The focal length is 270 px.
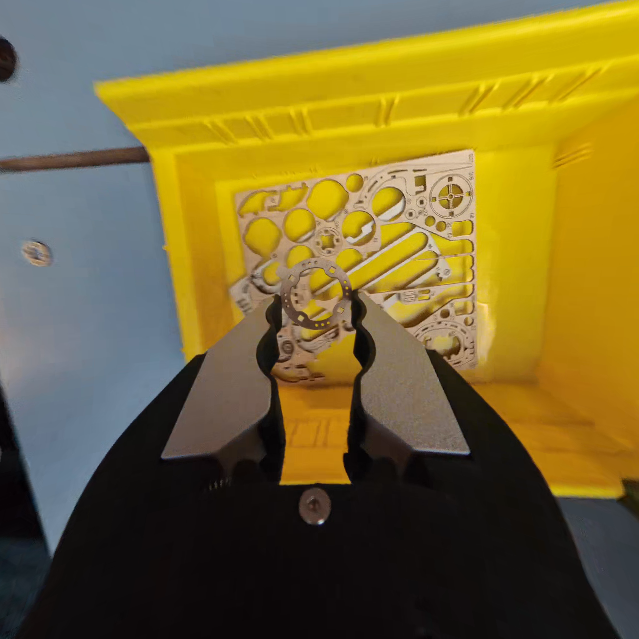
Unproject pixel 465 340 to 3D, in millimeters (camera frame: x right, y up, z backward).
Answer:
(119, -17, -219)

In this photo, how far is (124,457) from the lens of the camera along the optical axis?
2.45 inches

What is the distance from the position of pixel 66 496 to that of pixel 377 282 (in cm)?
42.2

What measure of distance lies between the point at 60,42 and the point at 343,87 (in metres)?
0.272

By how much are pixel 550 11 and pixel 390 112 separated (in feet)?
0.552

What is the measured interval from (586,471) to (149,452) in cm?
20.5

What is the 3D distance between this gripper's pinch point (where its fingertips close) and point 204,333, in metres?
0.100

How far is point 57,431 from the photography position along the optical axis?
29.0 centimetres

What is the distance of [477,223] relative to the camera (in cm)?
20.5

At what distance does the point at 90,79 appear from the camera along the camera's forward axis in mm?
224

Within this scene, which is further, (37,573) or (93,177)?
(37,573)

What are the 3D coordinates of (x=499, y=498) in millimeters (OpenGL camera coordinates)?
(37, -36, -55)

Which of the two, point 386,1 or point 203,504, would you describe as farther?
point 386,1

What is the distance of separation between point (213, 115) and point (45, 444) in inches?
14.98

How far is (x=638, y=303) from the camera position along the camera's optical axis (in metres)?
0.149

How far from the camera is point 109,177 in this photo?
0.755ft

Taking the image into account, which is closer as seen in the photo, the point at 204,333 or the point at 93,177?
the point at 204,333

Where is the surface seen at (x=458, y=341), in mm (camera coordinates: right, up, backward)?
(115, -18, -223)

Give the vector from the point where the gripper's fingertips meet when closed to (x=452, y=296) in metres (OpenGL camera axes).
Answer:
(0.109, 0.005, -0.063)

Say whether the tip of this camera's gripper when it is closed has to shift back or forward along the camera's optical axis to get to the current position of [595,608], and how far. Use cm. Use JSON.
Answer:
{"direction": "back", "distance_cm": 11.1}

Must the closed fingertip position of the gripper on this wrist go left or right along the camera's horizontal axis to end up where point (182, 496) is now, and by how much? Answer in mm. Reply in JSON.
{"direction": "left", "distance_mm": 26}

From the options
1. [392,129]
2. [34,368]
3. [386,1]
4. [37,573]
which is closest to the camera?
[392,129]

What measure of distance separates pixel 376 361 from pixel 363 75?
0.125 m

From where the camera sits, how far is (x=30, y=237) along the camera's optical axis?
0.814 feet

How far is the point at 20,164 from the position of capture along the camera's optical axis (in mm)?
247

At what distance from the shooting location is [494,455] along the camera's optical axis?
2.45 inches

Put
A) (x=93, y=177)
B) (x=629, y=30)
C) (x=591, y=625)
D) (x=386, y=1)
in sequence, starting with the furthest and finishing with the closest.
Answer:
(x=93, y=177) → (x=386, y=1) → (x=629, y=30) → (x=591, y=625)
